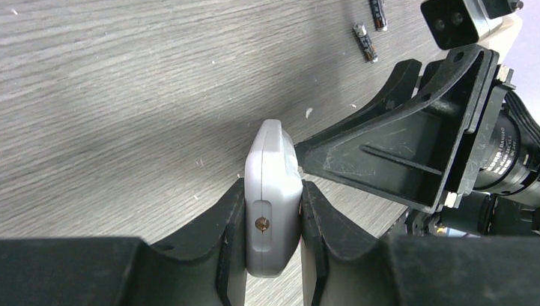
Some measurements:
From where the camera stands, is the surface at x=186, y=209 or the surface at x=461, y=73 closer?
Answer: the surface at x=461, y=73
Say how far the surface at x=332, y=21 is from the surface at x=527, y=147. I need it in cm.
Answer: 17.1 cm
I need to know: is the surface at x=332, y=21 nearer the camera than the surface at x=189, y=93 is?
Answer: no
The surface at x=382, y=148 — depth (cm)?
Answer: 19.1 cm
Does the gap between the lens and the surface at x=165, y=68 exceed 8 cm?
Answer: yes
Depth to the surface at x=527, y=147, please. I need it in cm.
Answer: 20.8 cm
